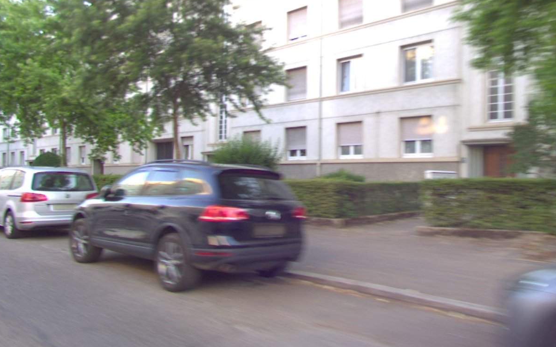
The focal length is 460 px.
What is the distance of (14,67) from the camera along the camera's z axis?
22.6 m

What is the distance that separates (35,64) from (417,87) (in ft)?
51.8

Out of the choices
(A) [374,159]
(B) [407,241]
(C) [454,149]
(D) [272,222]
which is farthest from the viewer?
(A) [374,159]

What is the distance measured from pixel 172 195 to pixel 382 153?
1453 centimetres

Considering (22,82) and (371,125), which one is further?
(22,82)

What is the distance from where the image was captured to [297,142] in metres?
23.9

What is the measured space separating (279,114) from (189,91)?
29.9 ft

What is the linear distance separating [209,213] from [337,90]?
56.0 ft

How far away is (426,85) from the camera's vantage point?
18088 millimetres

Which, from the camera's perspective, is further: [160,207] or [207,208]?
[160,207]

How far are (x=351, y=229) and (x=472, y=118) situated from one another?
802 centimetres

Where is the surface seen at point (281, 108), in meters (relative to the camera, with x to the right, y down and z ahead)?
(0.25, -3.33, 24.60)

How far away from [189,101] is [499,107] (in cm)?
1300

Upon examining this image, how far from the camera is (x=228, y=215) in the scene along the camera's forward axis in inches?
231

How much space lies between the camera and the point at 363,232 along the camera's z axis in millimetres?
11366

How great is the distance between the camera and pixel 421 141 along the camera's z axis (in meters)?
18.6

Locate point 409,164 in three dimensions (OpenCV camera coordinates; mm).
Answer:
(5450, -352, 18658)

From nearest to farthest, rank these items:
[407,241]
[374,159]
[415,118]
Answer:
[407,241], [415,118], [374,159]

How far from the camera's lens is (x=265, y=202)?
6132mm

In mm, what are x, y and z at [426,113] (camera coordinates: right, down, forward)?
(5999, -2339, 18129)

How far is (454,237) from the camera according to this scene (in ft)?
31.2

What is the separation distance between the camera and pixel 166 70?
14309mm

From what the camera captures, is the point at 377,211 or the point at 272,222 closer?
the point at 272,222
